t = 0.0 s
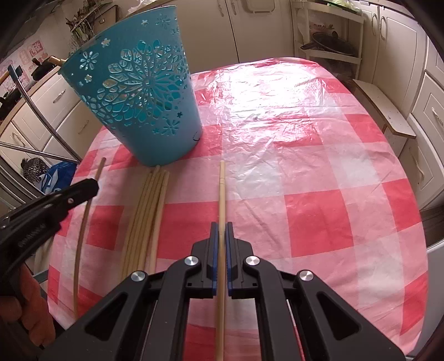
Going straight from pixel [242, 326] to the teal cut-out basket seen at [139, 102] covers 18.8cm.
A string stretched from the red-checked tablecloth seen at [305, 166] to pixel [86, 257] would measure 26.2cm.
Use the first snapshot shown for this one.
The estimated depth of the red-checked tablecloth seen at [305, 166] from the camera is 14.7cm.
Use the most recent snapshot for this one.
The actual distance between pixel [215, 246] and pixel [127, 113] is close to 12.4cm.
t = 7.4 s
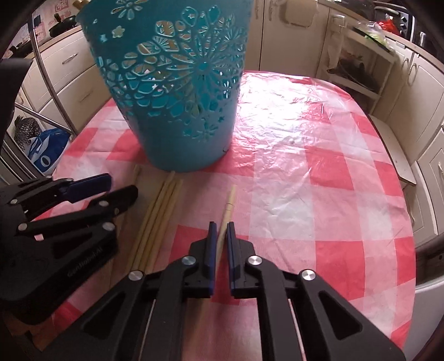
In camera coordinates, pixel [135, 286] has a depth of 5.7cm.
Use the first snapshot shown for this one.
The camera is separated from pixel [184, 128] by 16.5cm.
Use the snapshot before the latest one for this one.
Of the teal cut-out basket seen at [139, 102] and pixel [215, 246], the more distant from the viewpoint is the teal cut-out basket seen at [139, 102].
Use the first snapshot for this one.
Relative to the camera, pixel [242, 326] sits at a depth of 9.2cm.
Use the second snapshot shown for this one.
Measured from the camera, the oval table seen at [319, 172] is 15.1cm away.
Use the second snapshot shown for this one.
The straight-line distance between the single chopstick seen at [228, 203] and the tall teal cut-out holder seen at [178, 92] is 9.1cm.
